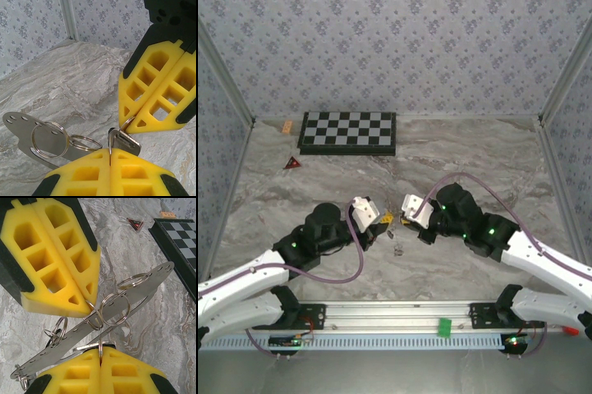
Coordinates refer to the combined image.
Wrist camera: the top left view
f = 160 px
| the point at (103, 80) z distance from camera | 52.3 centimeters |
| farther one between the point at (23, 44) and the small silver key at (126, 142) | the point at (23, 44) |
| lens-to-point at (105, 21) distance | 73.7 centimeters |
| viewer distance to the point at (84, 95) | 47.8 centimeters |
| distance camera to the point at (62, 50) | 72.2 centimeters |
